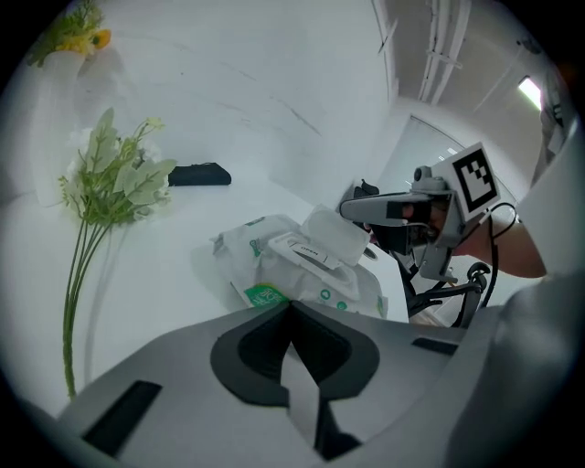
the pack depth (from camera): 11.8 centimetres.
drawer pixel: Not found.
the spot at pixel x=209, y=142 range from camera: 31.3 centimetres.
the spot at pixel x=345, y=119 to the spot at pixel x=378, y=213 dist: 96.7 centimetres.
